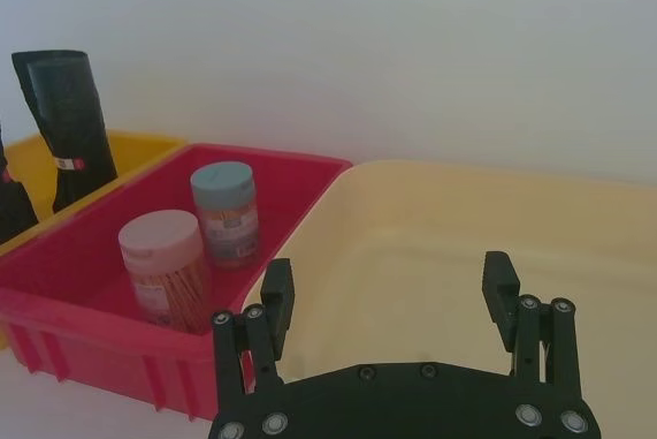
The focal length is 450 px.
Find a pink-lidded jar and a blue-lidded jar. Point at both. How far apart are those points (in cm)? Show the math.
Pink-lidded jar: at (162, 247), depth ~ 28.0 cm
Blue-lidded jar: at (223, 188), depth ~ 35.0 cm
Offset across the image ~ 3.9 cm
Depth offset = 35.0 - 28.0 = 7.0 cm
Distance = sqrt(offset across the image**2 + depth offset**2) = sqrt(3.9**2 + 7.0**2) = 8.0 cm
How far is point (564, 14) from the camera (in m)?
0.35
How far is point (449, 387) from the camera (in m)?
0.11
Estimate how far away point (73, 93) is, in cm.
38.4
